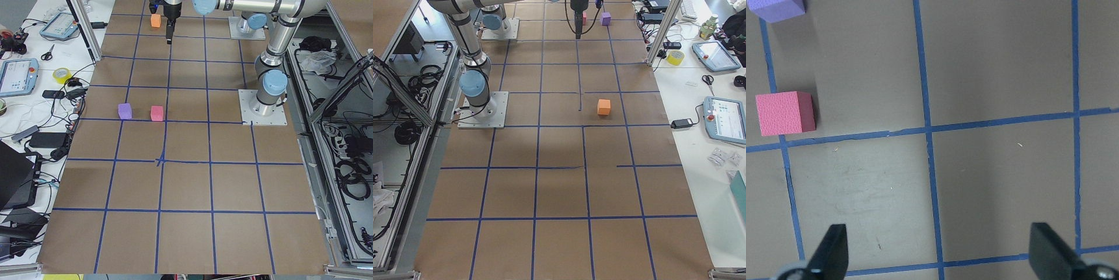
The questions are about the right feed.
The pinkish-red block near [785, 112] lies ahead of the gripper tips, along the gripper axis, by 28.3 cm.
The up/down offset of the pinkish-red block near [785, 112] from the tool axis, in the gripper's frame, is 4.1 cm up.
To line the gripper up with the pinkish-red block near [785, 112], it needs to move 20.4 cm to the left.
